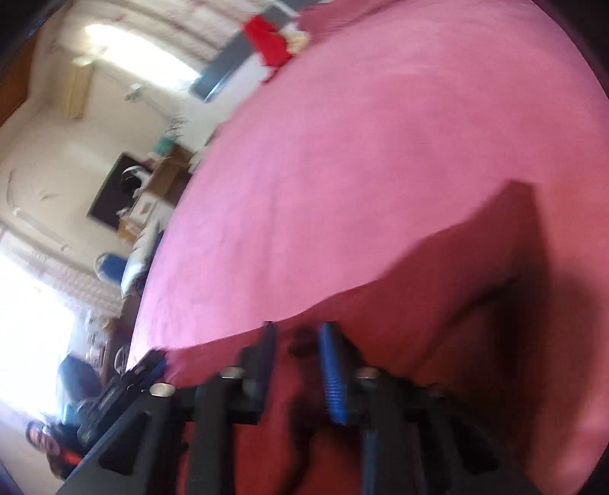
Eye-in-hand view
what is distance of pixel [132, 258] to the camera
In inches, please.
47.4 inches
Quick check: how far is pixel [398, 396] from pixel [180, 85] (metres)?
2.126 metres
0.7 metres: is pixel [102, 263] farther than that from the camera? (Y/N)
Y
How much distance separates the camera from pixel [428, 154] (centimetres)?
14.3 centimetres
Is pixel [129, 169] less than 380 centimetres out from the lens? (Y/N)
Y
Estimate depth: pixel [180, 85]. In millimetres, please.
1259 millimetres
